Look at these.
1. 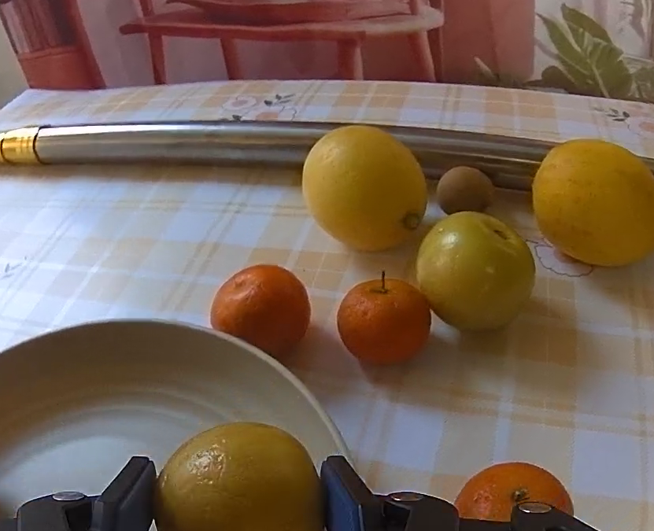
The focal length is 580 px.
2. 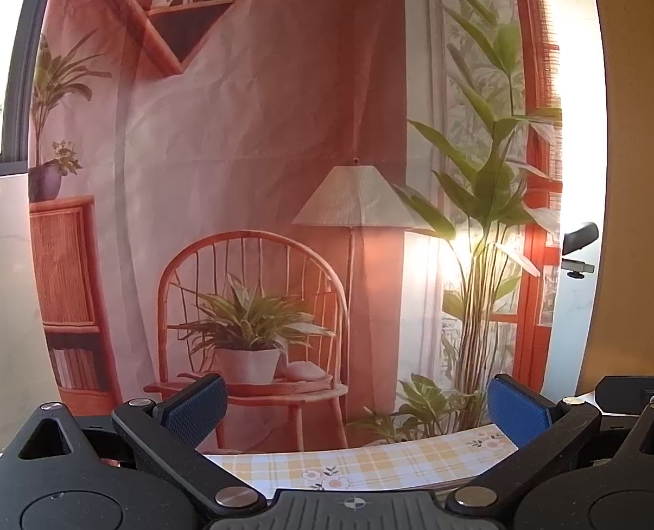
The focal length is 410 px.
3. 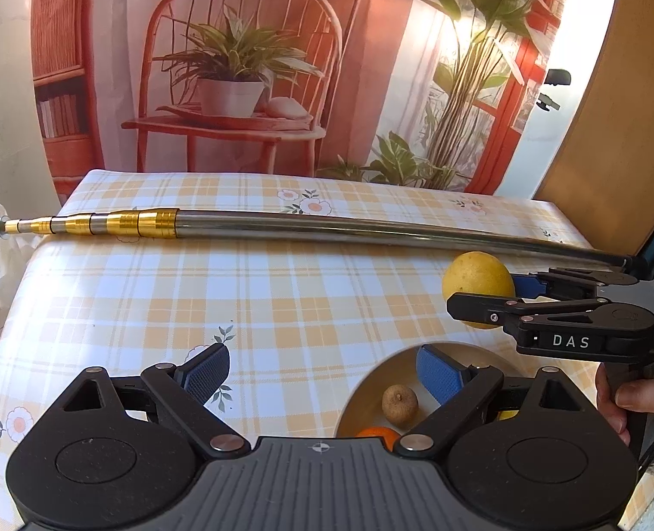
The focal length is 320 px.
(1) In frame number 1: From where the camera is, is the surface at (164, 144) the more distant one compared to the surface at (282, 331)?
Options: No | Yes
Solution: Yes
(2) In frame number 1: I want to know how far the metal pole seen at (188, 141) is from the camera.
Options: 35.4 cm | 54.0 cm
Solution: 35.4 cm
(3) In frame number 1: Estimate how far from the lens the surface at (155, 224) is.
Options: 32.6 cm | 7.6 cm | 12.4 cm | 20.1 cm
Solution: 32.6 cm
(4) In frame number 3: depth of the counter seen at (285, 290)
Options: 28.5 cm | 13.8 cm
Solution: 28.5 cm
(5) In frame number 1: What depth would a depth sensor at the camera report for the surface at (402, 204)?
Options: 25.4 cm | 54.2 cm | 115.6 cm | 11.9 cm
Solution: 25.4 cm
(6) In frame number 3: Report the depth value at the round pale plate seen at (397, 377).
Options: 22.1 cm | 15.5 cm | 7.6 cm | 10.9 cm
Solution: 22.1 cm
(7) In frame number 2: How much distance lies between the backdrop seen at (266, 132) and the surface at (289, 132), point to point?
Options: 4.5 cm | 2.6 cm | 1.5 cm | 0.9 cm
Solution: 4.5 cm
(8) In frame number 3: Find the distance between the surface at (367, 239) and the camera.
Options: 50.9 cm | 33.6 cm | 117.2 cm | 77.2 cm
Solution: 33.6 cm
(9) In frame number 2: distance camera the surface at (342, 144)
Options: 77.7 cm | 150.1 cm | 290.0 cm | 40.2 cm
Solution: 77.7 cm
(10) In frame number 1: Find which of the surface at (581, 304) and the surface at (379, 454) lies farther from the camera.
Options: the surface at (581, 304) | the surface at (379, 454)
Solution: the surface at (581, 304)
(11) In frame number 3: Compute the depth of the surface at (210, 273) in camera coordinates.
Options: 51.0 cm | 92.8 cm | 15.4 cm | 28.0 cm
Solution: 28.0 cm
